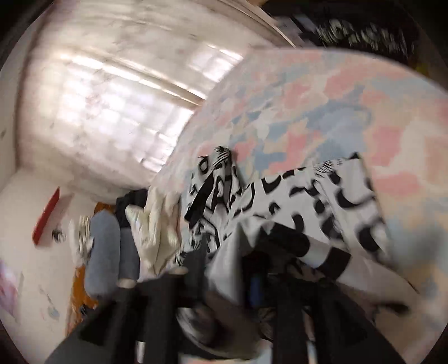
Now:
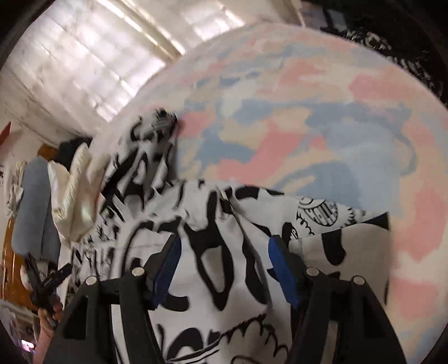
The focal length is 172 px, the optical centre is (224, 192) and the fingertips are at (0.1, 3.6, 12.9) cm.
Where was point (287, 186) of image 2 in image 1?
[307, 163]
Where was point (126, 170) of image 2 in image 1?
[210, 190]
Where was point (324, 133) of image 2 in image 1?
[318, 127]
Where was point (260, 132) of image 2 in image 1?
[285, 141]
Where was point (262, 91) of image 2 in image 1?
[277, 115]
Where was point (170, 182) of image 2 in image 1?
[243, 187]
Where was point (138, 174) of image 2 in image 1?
[218, 190]
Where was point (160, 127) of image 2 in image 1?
[223, 158]
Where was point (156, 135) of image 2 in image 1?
[223, 163]
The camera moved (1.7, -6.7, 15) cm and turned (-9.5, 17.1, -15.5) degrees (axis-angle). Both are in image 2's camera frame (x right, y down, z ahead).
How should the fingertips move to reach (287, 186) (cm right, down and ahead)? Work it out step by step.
Match in image 1: (307, 163)
Lens distortion: small
With the camera's turn undone = (307, 163) rotated by (9.5, -17.1, 15.5) degrees = (260, 153)
Disparity in y = 153 - 186 = -33 px
Pixels from centre = 153 - 192 = -39 px
Depth = (focal length * move down - pixels from centre * move ahead) / disparity = (172 * (-6.7) - (-39) * 15) / (-33) = (-1152.4 - (-585)) / (-33) = -567.4 / (-33) = 17.2 cm
Right of the camera ~ 6.5 cm
Down from the camera ~ -0.7 cm
Offset = (right, down, depth) - fingertips = (6.5, -0.7, 17.2) - (0.1, 3.6, 12.9) = (6.4, -4.3, 4.3) cm
Between the fingers? no
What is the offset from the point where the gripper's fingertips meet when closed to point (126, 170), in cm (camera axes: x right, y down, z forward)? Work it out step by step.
Match in image 1: (210, 190)
Lens distortion: too large to triangulate
Depth by eye ~ 29.5 cm
Right of the camera ~ -19.1 cm
Down from the camera ~ -4.2 cm
Offset = (right, down, depth) - fingertips = (-19.1, -4.2, 29.5) - (0.1, 3.6, 12.9) = (-19.2, -7.8, 16.6) cm
Between the fingers? no
